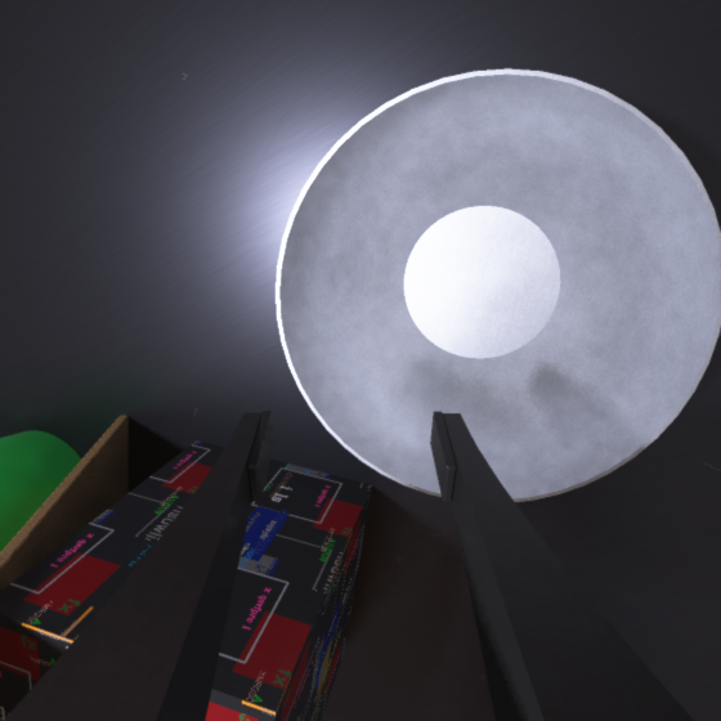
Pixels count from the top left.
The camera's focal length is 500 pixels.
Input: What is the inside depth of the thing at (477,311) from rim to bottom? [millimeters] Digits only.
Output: 57
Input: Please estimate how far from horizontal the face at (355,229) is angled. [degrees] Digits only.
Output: 57
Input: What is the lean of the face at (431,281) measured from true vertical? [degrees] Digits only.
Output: 90
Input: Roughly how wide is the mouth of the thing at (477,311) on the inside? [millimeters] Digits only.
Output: 117
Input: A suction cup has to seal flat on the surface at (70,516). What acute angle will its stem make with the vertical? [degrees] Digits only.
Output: 71
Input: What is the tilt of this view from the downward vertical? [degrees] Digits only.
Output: 21
